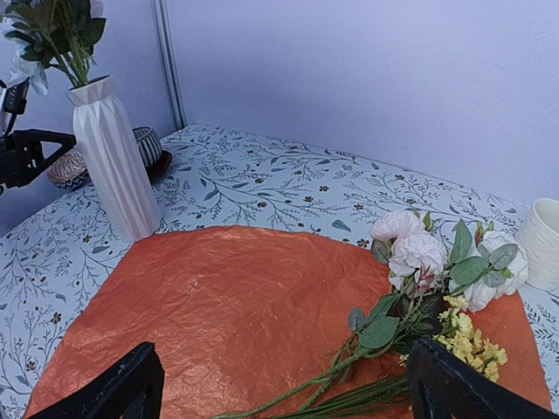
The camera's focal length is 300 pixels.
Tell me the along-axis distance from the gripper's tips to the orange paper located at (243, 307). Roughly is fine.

About 0.16 metres along the axis.

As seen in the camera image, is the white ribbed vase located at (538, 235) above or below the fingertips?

The white ribbed vase located at (538, 235) appears above the fingertips in the camera image.

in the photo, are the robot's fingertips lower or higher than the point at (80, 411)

The robot's fingertips are higher in the photo.

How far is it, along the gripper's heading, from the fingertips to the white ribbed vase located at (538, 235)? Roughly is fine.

Around 0.16 metres to go.

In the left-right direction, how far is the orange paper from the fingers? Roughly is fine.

Best guess: 0.04 metres to the left.

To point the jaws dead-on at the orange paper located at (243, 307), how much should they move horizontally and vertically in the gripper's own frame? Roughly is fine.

Shift 0.04 metres to the left and 0.13 metres down.

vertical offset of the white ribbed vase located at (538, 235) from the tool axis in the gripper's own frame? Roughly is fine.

Move the gripper 0.05 metres down.

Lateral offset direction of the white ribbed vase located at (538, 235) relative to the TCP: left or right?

Right for the white ribbed vase located at (538, 235).

